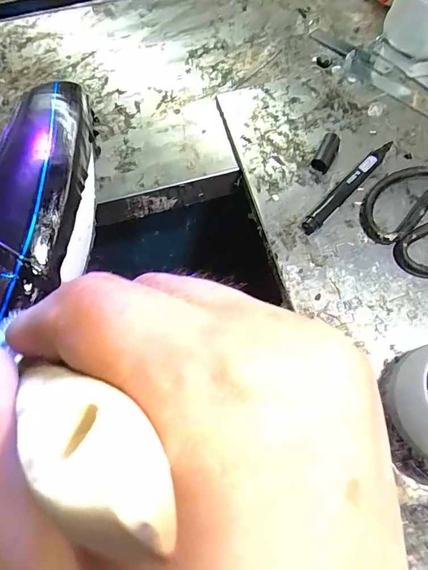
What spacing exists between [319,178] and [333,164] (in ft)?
0.068

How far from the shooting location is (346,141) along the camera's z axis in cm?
39.1

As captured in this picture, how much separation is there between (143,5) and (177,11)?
0.045 m

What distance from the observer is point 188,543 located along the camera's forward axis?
0.174 feet

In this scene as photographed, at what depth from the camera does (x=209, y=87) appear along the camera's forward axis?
434 mm

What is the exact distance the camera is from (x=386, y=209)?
0.367 m

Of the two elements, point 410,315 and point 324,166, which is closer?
point 410,315

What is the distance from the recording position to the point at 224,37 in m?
0.462

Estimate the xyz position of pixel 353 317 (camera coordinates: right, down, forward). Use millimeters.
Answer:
(119, 28, 331)

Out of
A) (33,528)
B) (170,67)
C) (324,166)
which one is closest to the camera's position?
(33,528)

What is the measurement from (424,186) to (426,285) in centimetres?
10.5

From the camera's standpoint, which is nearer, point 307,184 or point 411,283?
point 411,283

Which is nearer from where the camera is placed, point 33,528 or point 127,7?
point 33,528

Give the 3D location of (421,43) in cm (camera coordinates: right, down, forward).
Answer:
(22.6, -26.4, 42.2)

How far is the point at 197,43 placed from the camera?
461 mm

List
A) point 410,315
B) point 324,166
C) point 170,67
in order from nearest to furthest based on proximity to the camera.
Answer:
1. point 410,315
2. point 324,166
3. point 170,67

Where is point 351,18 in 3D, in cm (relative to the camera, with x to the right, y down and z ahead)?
(16.6, -32.2, 46.6)

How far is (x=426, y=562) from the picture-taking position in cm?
27.0

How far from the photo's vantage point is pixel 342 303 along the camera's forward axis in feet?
1.098

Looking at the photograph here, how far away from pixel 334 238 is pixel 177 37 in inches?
12.58

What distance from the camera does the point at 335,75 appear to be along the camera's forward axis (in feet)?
1.397

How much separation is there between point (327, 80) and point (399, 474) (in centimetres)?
39.0

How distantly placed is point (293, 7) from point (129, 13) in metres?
0.205
